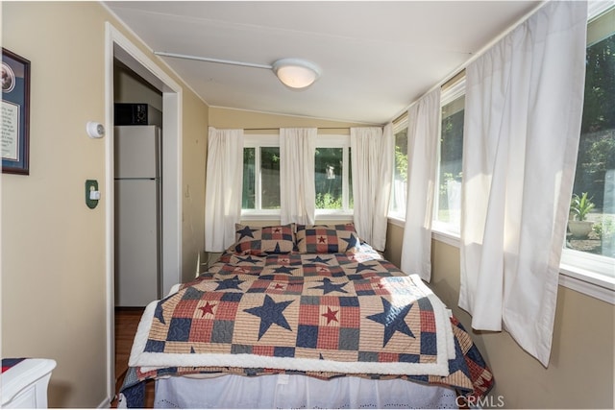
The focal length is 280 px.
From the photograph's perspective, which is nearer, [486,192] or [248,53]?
[486,192]

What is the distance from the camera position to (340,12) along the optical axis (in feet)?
4.69

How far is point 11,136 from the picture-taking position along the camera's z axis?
1.08 meters

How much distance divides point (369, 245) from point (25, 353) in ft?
9.65

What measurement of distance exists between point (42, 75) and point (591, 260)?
2417 mm

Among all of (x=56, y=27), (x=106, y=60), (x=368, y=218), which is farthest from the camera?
(x=368, y=218)

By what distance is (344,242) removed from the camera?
292 centimetres

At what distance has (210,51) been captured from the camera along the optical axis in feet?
6.81

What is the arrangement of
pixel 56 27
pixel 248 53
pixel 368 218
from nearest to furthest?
1. pixel 56 27
2. pixel 248 53
3. pixel 368 218

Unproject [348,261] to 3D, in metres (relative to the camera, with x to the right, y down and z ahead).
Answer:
(0.36, 0.51, 2.54)

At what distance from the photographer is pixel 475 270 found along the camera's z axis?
1.63m

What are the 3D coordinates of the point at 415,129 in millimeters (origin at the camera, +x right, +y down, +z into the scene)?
(956, -671, 2516)

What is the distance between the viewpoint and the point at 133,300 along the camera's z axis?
2.98 metres

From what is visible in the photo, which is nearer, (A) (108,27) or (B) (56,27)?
(B) (56,27)

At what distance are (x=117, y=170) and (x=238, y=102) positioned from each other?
1.47 m

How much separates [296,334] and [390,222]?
7.31 feet

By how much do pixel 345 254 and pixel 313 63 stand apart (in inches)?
67.1

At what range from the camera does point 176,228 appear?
271 centimetres

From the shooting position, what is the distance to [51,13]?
1.28 meters

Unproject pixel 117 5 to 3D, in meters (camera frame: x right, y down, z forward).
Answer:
(-1.07, -1.12, 1.60)

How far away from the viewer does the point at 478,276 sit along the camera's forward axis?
1495 millimetres

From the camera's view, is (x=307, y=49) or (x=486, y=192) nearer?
(x=486, y=192)

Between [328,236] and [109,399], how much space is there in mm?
2066
